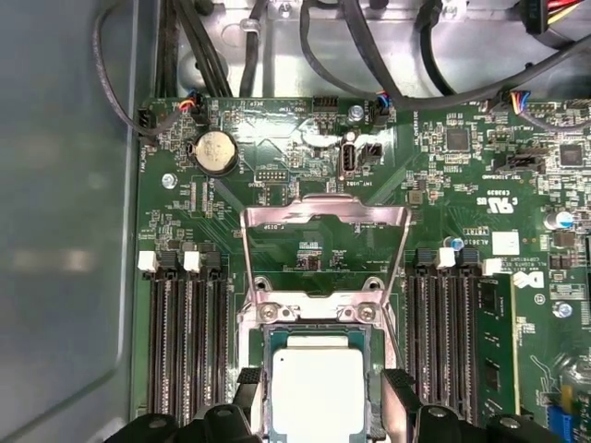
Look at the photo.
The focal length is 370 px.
Tell me the distance between the camera and the cpu cover at (323, 212). Use a full sentence. -> The cpu cover at (323, 212) sits 0.180 metres from the camera.
Need depth of point (352, 247) from the camera. Use a full sentence. -> From the viewpoint of this photo, point (352, 247) is 0.181 metres away.
In the actual world, point (152, 410) is how far from the cpu cover at (323, 212)? Use a full sentence. -> The real-world distance between point (152, 410) and the cpu cover at (323, 212) is approximately 0.125 metres.
Find the depth of point (531, 324). Use a full sentence. -> From where the picture was taken, point (531, 324) is about 0.178 metres away.
How far back from the lens is point (353, 399)? Use a full sentence. -> From the lens, point (353, 399) is about 0.167 metres away.
what is distance between point (189, 192) and point (512, 214)
Use a full sentence. -> The Euclidean distance from point (189, 192) to point (512, 214) measures 0.163 metres.
Taking 0.42 metres as the threshold, is point (494, 250) beyond it from the camera? -> no
